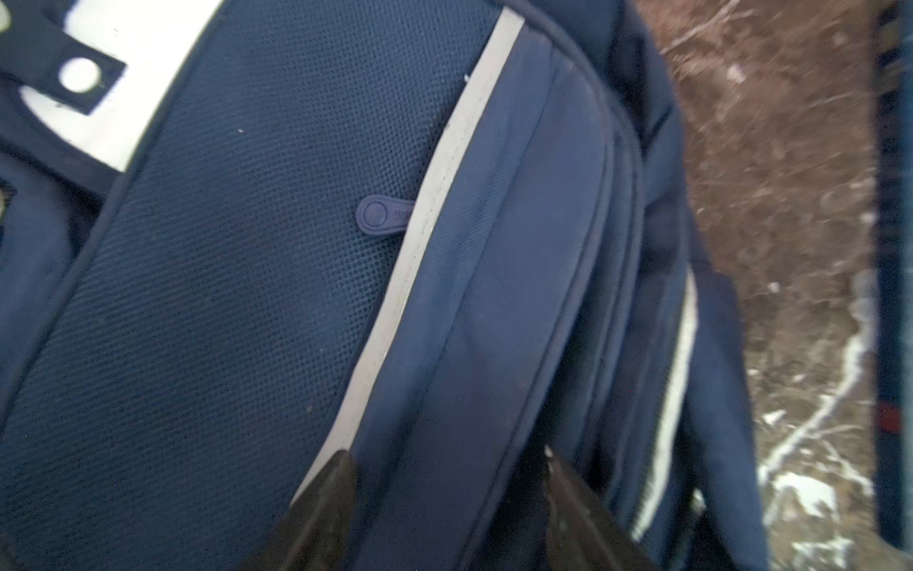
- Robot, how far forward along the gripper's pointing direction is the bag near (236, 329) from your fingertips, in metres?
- 0.026 m
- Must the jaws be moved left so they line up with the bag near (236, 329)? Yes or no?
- Yes
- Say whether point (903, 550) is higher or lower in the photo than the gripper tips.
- Lower
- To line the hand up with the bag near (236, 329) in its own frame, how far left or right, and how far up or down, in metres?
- 0.066 m left, 0.029 m up
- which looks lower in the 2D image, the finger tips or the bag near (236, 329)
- The finger tips
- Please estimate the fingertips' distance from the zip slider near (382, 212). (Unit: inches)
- 3.0 in
